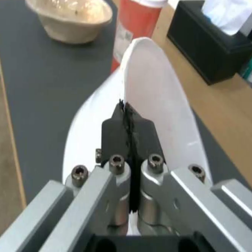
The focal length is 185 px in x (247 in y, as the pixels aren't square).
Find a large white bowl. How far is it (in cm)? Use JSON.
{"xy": [153, 92], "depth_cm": 23.8}
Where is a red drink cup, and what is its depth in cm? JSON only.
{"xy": [132, 20], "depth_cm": 31.2}
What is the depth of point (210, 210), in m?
0.062
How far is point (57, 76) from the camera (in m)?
0.421
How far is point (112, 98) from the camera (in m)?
0.154
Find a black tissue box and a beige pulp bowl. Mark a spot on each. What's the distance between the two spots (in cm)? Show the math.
Black tissue box: pixel (208, 51), depth ≈ 51.2 cm
Beige pulp bowl: pixel (72, 12), depth ≈ 51.8 cm
Gap in the image plane ≈ 39.1 cm
Depth gap = 51.8 − 51.2 = 0.6 cm
Distance = √(gap in the image plane² + depth gap²) = √(39.1² + 0.6²) = 39.1 cm
